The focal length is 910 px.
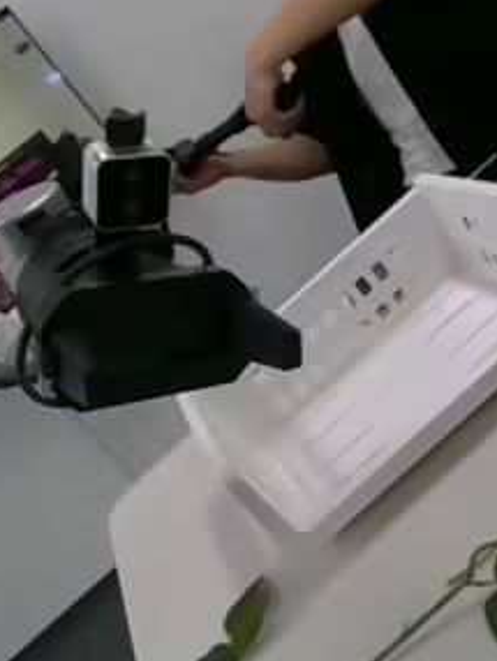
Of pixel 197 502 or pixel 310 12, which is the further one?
pixel 310 12

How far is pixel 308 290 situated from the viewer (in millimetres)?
1007

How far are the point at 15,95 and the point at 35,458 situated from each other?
989 mm

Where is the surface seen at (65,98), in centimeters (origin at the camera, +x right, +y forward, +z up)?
(-45.7, 230.4, 58.3)

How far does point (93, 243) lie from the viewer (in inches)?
20.30

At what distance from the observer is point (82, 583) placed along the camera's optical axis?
271.8 centimetres

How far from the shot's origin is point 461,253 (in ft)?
3.244

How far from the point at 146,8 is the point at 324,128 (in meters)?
0.953

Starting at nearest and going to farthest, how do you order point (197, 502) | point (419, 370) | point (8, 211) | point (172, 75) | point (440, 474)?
point (8, 211)
point (440, 474)
point (419, 370)
point (197, 502)
point (172, 75)

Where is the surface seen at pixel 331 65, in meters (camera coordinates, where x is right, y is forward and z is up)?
(0.138, 1.509, 0.438)

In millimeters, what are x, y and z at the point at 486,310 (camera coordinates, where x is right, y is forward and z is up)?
(240, 913, 20)

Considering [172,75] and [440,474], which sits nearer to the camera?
[440,474]

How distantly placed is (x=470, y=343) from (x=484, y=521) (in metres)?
0.239

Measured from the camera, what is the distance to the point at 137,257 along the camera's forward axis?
0.490 m

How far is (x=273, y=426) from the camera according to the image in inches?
39.83

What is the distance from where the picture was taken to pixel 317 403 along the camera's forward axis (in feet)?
3.293

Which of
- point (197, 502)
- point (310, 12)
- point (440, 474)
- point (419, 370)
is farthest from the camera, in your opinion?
point (310, 12)

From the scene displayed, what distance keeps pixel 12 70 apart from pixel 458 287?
1578 mm

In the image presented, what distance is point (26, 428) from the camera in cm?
252.9

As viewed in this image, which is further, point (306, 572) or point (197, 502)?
point (197, 502)

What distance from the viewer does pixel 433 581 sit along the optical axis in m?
0.677

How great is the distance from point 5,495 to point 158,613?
1.772m

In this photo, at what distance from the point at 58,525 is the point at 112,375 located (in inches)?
90.66
